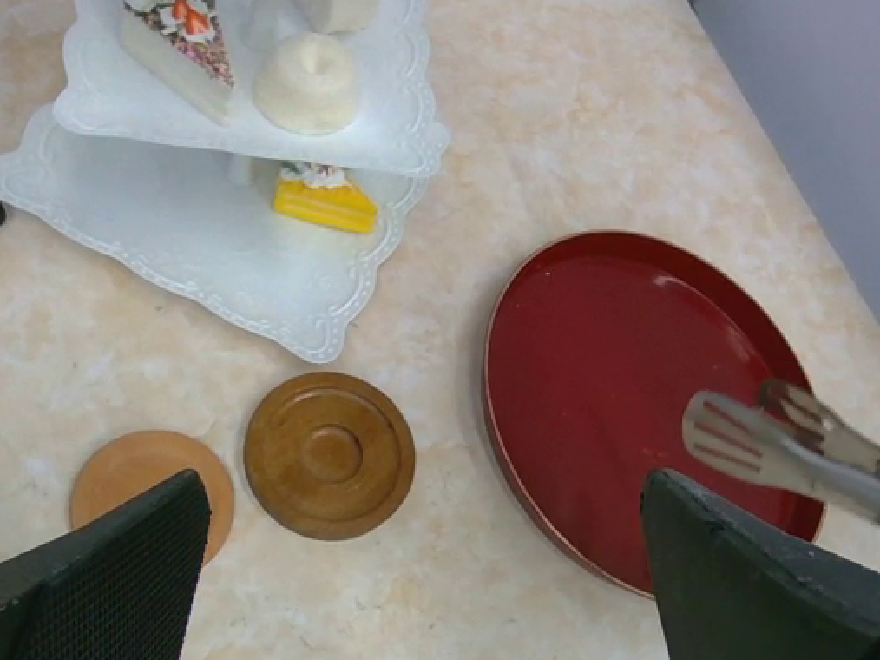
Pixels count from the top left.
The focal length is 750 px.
<question>With the brown disc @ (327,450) as the goal, is the required motion of the white tiered stand @ (148,181) to the left or to the right in the image?
A. right
B. left</question>
<answer>A.</answer>
<question>Pick up or down. In the frame, which way is the brown disc from the white tiered stand @ (148,181)?
A. down
B. up</question>
<answer>A.</answer>
<question>Would the gripper, opening to 20 centimetres, be too small for the brown disc?
A. No
B. Yes</question>
<answer>A.</answer>
